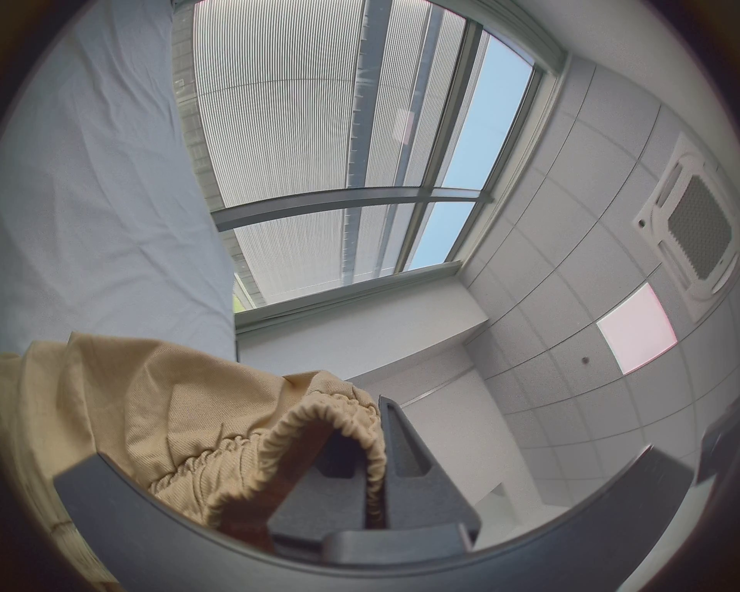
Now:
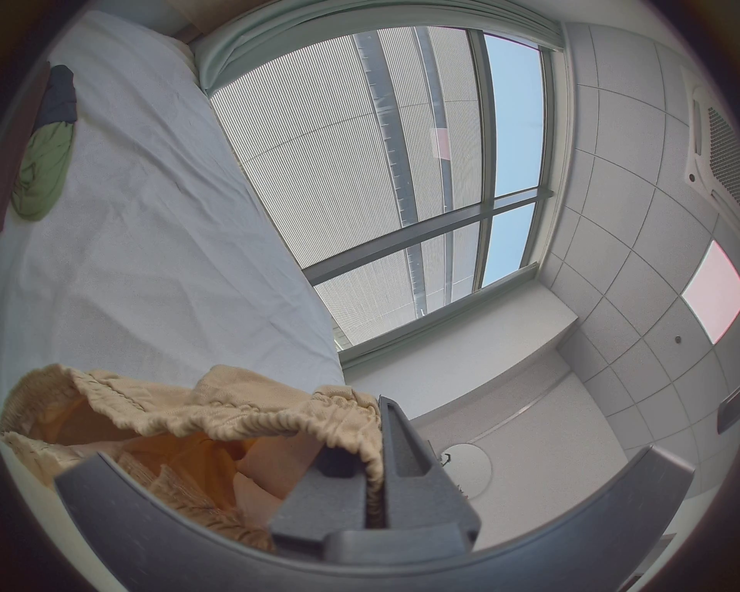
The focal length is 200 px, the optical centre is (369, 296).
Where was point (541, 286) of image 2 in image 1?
[459, 283]
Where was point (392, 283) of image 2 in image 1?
[308, 245]
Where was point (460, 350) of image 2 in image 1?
[369, 328]
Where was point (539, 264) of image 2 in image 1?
[462, 262]
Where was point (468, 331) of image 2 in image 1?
[381, 311]
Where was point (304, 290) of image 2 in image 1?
[204, 230]
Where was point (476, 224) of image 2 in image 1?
[411, 206]
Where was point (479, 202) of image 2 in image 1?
[418, 186]
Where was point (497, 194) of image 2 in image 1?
[439, 185]
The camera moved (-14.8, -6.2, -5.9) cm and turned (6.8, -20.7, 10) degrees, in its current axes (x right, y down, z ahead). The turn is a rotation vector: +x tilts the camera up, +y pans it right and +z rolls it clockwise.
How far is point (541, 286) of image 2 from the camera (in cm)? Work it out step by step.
Match in image 1: (459, 283)
Lens distortion: too large to triangulate
Depth by eye ~ 213.9 cm
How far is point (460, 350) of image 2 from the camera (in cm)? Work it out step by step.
Match in image 1: (369, 328)
Lens distortion: small
Corrected for the turn = (369, 328) rotated by (-6.8, 20.7, -10) degrees = (454, 349)
Disparity in x = 454 - 460 = -6 px, too small to triangulate
Depth by eye ~ 194.2 cm
